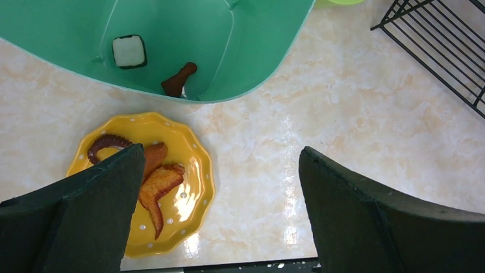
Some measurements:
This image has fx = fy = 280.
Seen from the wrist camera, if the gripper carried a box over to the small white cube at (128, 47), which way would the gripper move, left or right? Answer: left
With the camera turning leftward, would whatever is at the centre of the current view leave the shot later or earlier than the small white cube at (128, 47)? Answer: earlier
